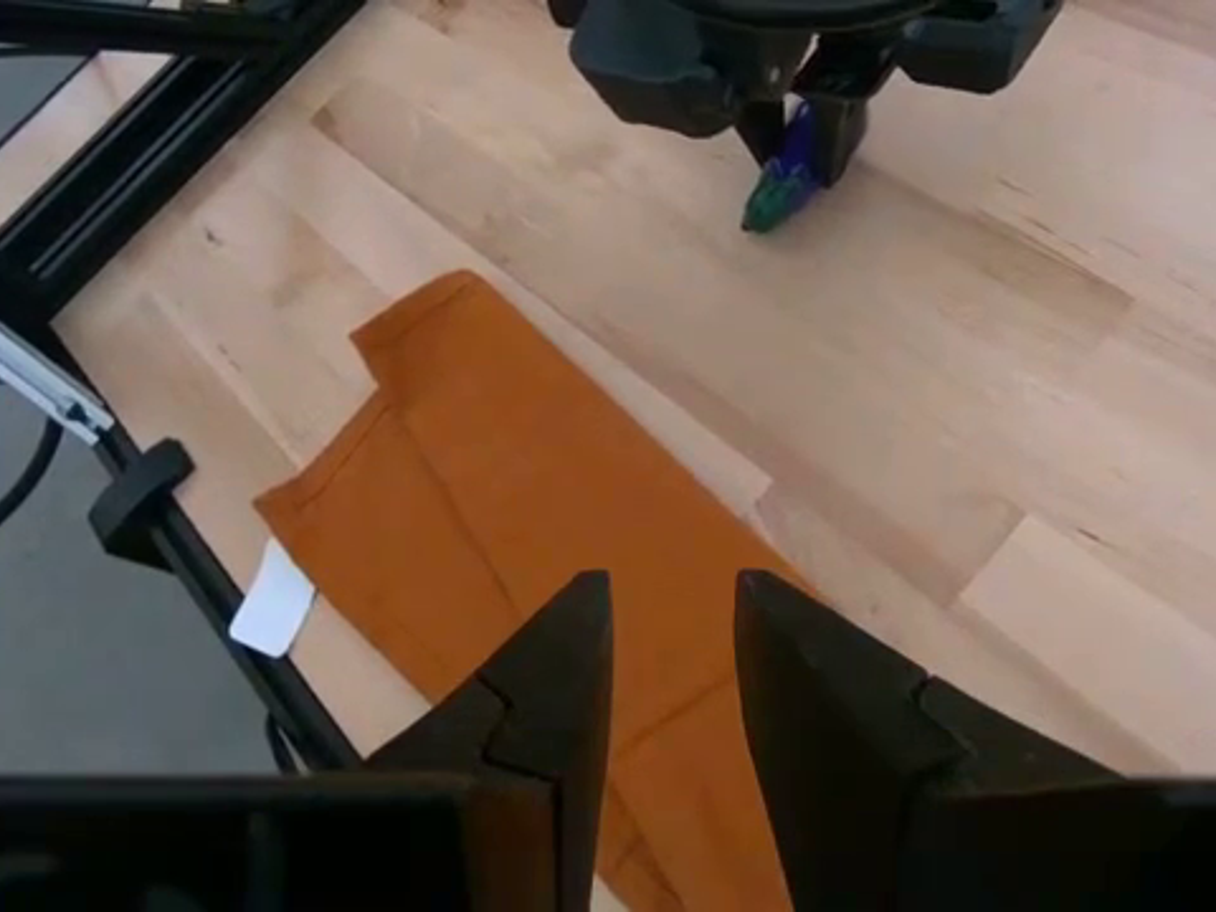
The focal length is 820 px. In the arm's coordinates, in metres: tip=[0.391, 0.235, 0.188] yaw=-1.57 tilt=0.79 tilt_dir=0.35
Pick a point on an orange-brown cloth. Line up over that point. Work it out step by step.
Orange-brown cloth: pixel (492, 482)
Going straight down, the gripper lands at: (825, 715)
Error right in the image ≈ -0.133 m
Error up in the image ≈ 0.099 m
Image right, in the arm's axes = (cos(yaw), sin(yaw)) = (cos(-1.57), sin(-1.57)) = (0.001, -1.000)
Image up, in the arm's axes = (-sin(yaw), cos(yaw)) = (1.000, 0.001)
Move = error right × image right + error up × image up = -0.133 × (0.001, -1.000) + 0.099 × (1.000, 0.001) = (0.099, 0.133) m
Goal = tip + move = (0.391, 0.235) + (0.099, 0.133) = (0.490, 0.368) m
Distance to move = √(0.099² + 0.133²) = 0.166 m
Lined up before the move (within 0.02 m)? 0.166 ≥ 0.02, so no
